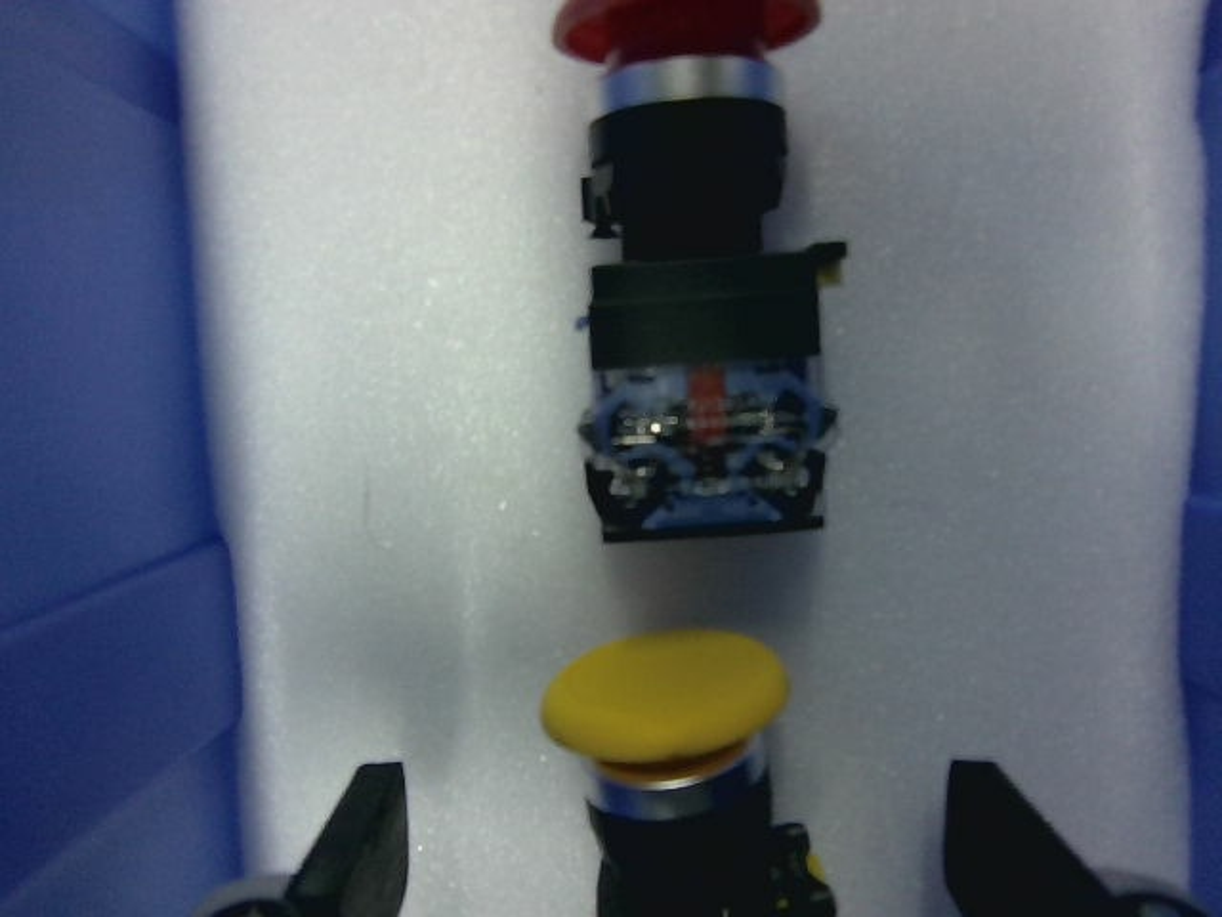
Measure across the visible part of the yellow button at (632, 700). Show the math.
Actual size: about 3.8 cm
Edge pixels: (543, 713), (787, 680)
Size in the image = sqrt((787 - 543)^2 + (713 - 680)^2) = 246 px
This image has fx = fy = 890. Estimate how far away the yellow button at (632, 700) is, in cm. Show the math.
Depth = focal length * actual size / size in the image = 890 * 3.8 / 246 = 13.7 cm
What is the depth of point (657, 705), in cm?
13.2
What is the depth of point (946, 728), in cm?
15.8
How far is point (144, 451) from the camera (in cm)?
13.6
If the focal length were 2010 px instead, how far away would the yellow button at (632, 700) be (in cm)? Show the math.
Depth = focal length * actual size / size in the image = 2010 * 3.8 / 246 = 31.0 cm
